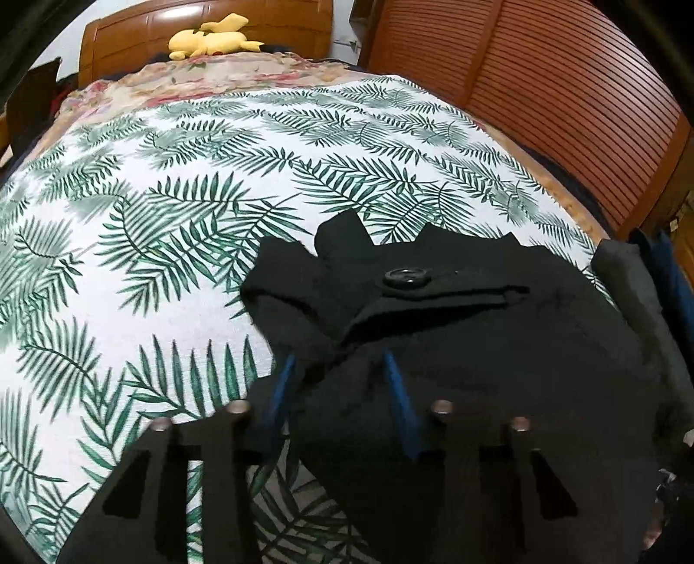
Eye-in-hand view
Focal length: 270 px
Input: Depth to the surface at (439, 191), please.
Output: The z-distance from the camera to the surface at (439, 191) is 29.6 centimetres.
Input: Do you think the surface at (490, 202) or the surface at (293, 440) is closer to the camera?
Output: Looking at the surface at (490, 202) and the surface at (293, 440), the camera sits closer to the surface at (293, 440).
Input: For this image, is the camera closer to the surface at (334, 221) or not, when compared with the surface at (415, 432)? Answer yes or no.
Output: No.
